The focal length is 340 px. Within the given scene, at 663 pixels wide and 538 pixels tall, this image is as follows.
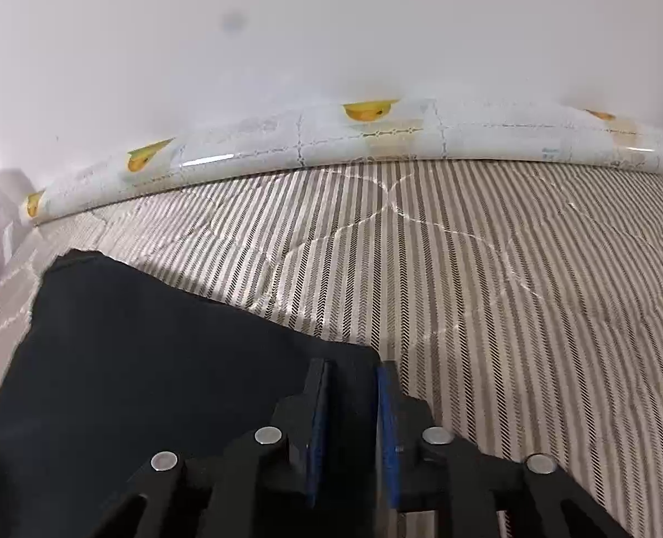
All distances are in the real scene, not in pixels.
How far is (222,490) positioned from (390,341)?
0.130 metres

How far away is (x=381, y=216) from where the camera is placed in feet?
0.795

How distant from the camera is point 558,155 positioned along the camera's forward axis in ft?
0.818

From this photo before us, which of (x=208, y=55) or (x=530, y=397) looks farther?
(x=208, y=55)

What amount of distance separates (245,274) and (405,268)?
10.5 centimetres

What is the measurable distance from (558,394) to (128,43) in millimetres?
441

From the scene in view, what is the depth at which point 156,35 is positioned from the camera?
0.239 meters

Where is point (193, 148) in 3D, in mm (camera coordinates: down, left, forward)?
(-116, 133, 297)

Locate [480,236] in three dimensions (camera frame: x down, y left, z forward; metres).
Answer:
(-0.023, -0.100, 0.216)

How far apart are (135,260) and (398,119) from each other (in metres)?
0.253

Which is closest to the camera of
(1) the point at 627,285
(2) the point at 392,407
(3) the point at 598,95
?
(2) the point at 392,407

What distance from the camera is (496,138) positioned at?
9.85 inches

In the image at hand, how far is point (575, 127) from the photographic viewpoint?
0.237 m

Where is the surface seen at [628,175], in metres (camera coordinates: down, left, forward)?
(-0.098, -0.289, 0.234)

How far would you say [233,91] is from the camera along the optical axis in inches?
11.23

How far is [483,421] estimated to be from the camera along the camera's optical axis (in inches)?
5.42

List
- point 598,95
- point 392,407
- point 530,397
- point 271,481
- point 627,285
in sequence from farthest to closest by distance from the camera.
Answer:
point 598,95, point 627,285, point 530,397, point 392,407, point 271,481

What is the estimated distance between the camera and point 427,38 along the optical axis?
23.7cm

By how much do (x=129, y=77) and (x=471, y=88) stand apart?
0.336 m

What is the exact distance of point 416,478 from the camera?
0.222 ft

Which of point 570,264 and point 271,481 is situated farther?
point 570,264

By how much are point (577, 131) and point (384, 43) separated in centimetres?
18.9

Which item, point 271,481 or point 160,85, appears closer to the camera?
point 271,481
